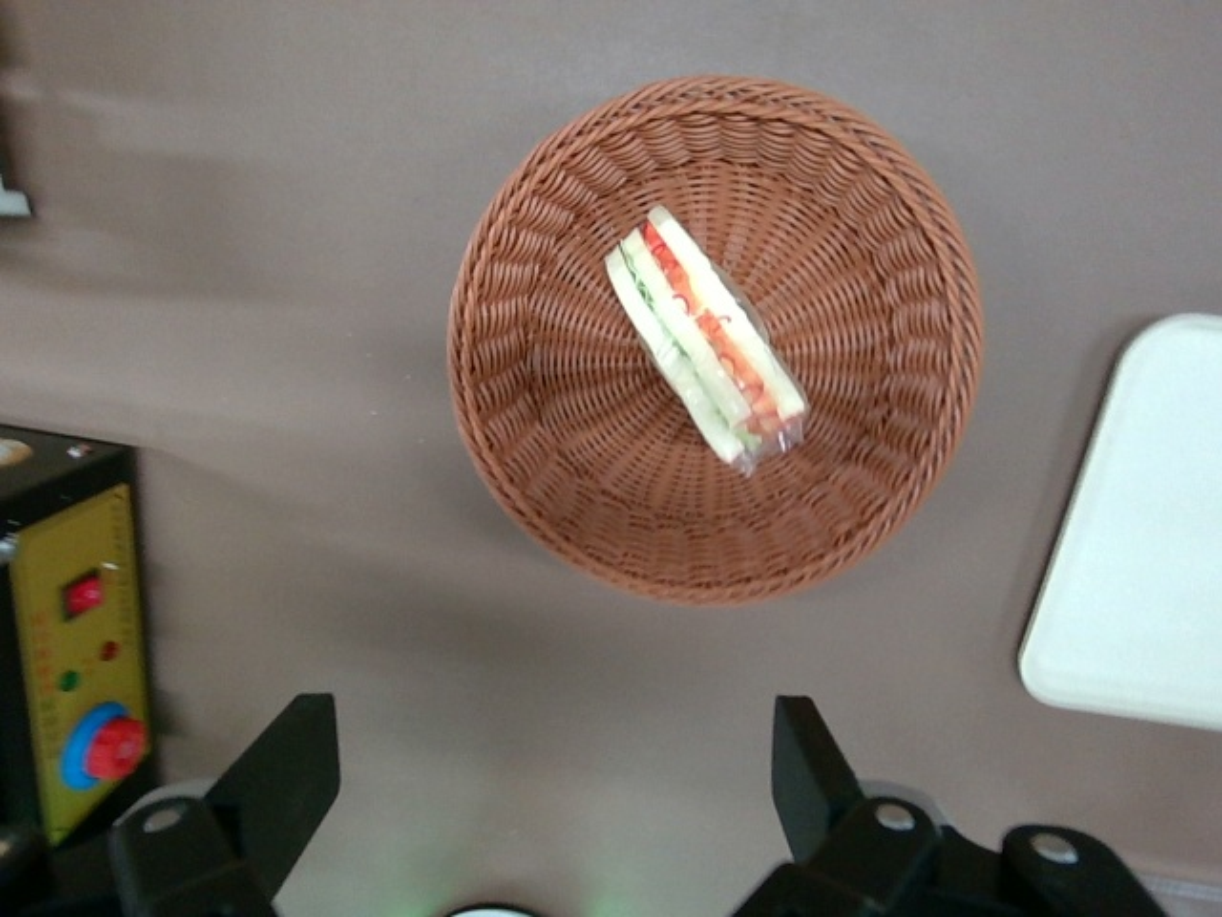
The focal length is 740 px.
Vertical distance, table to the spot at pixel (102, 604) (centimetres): 5
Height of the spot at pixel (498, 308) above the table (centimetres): 4
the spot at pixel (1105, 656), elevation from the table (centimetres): 0
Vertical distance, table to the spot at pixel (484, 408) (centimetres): 5
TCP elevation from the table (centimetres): 33
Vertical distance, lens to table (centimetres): 47
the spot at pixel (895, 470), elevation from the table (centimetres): 4
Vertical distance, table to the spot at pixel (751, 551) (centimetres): 3
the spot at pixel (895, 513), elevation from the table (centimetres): 6
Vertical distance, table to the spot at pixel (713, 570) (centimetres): 4
